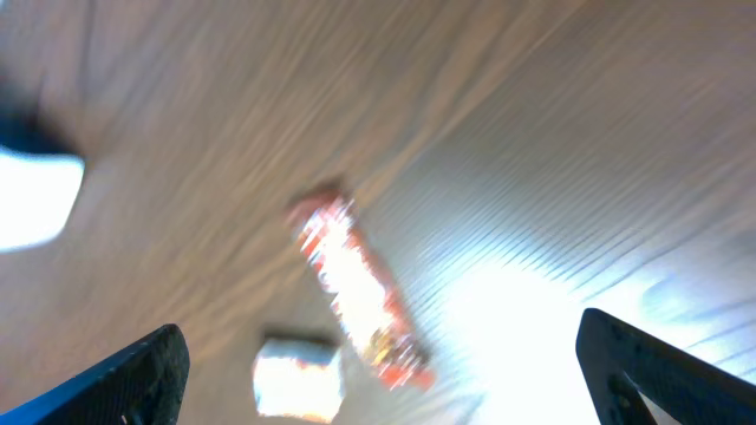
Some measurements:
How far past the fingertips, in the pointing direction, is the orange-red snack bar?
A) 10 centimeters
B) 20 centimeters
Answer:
B)
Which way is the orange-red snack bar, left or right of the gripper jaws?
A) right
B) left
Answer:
B)
